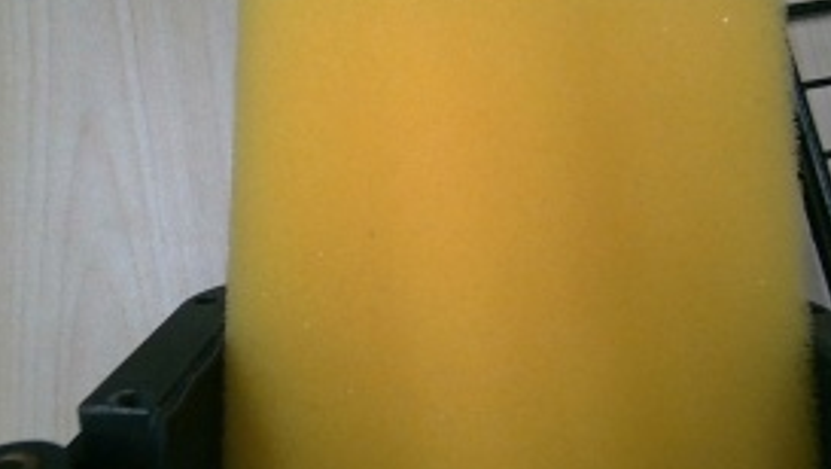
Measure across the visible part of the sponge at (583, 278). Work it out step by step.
True size: about 6.1 cm
Edges: (229, 278), (802, 278)
Apparent size = 802 - 229 = 573 px
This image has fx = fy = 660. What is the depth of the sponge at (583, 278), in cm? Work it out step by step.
Distance = focal length * true size / apparent size = 660 * 6.1 / 573 = 7.0 cm
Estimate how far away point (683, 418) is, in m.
0.066
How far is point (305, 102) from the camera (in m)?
0.070
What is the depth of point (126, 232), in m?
0.180
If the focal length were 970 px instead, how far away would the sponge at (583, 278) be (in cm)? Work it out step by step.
Distance = focal length * true size / apparent size = 970 * 6.1 / 573 = 10.3 cm
